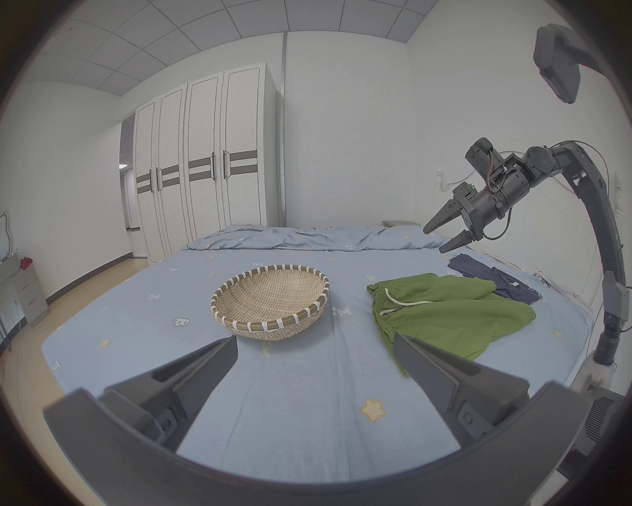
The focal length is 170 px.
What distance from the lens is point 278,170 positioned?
1.713m

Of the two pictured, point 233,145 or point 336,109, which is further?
point 336,109

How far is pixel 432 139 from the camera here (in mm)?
1275

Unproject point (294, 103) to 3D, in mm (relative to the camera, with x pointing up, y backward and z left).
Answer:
(1633, -1484, 231)

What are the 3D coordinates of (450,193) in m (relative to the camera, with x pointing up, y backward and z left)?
(0.487, -1.134, -1.107)

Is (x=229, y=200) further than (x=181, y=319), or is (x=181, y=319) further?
(x=229, y=200)

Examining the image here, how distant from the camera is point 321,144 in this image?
5.438 feet

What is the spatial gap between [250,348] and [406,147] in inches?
89.57

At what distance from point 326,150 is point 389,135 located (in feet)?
2.466

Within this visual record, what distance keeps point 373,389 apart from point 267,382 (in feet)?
0.570

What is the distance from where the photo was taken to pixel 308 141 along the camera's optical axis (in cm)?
164.3

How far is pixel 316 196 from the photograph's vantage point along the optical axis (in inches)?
72.17

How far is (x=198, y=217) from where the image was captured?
137.4cm

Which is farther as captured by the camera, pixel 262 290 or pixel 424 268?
pixel 424 268

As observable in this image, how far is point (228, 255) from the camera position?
2.726ft

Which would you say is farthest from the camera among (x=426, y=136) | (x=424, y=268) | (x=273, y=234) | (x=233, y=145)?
(x=426, y=136)

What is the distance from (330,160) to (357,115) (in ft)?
2.022

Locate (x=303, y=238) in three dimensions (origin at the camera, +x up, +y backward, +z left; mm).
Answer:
(82, -950, 71)

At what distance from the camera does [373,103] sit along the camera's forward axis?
4.849 ft

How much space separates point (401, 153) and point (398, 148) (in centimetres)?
6.3

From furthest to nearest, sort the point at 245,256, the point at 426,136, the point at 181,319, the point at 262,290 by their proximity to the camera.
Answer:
the point at 426,136
the point at 245,256
the point at 262,290
the point at 181,319

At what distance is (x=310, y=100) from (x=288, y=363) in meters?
2.220

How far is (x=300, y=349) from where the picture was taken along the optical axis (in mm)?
305
